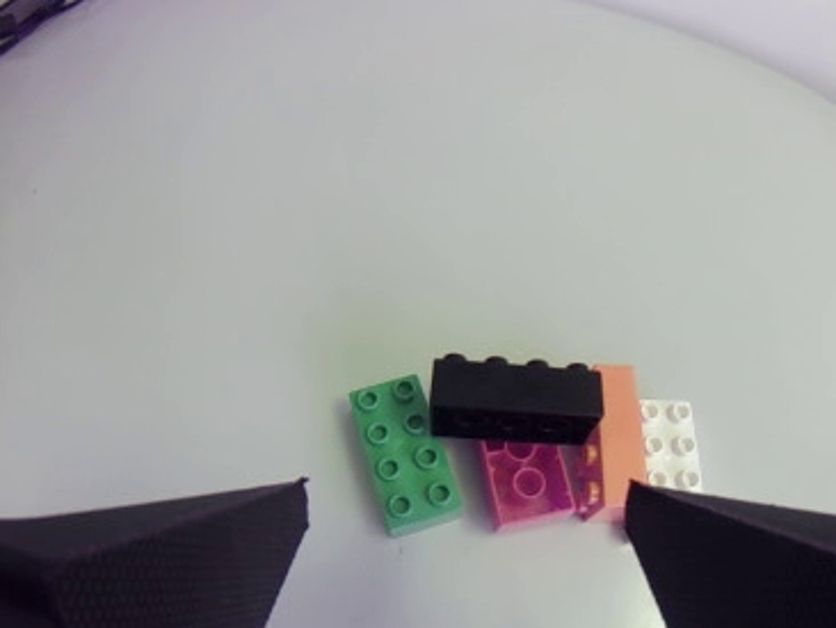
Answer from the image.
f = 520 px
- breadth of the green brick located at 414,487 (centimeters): 3.0
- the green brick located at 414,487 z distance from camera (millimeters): 202
